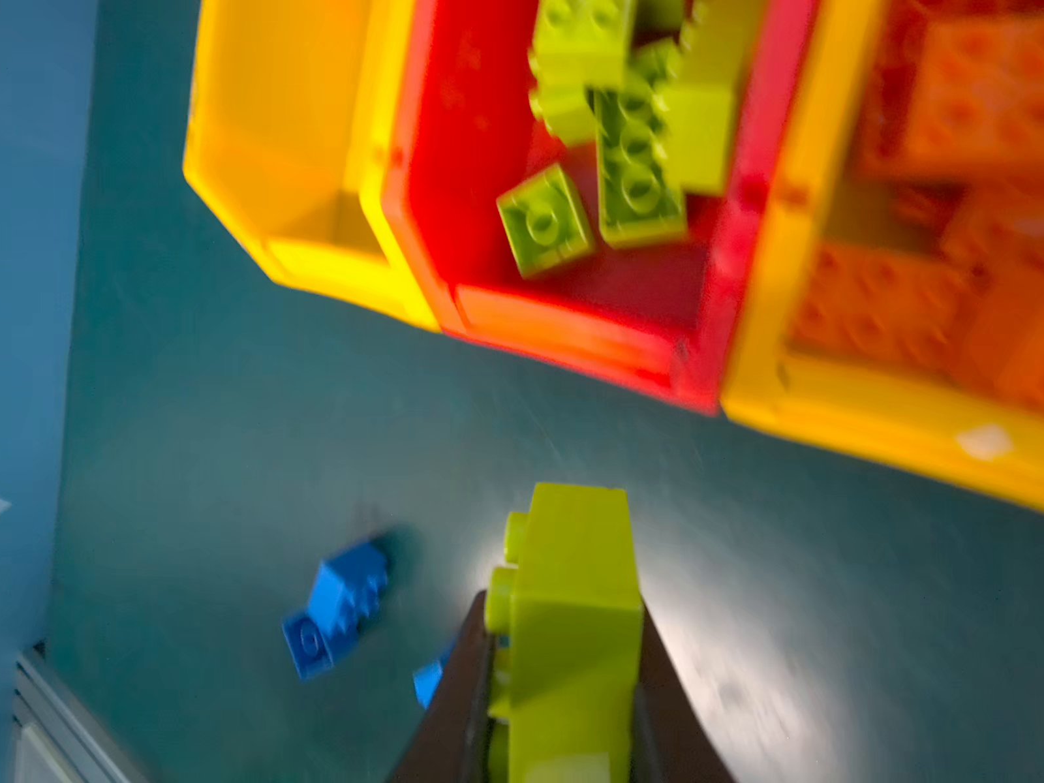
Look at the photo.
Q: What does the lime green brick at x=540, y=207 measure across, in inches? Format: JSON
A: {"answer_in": 1.3}
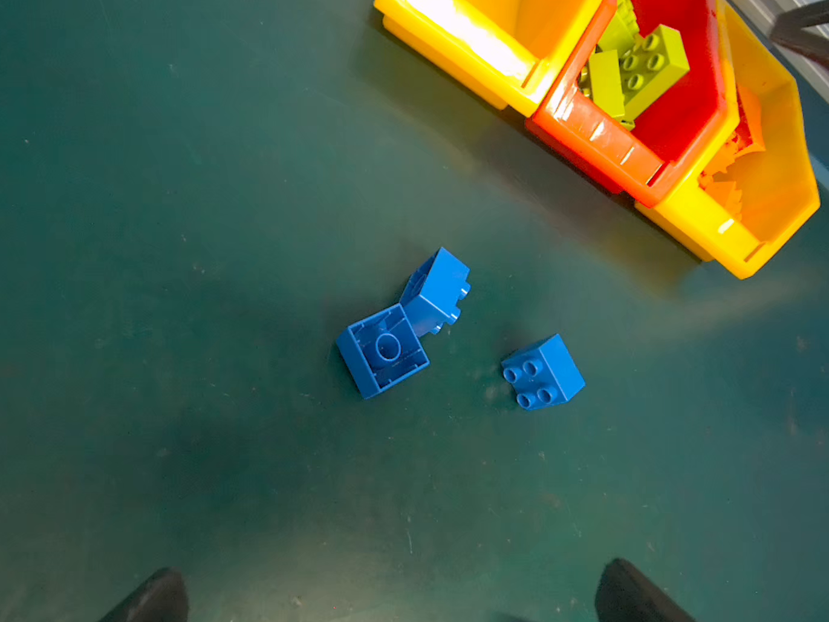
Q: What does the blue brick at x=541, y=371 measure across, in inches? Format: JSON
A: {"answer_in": 1.4}
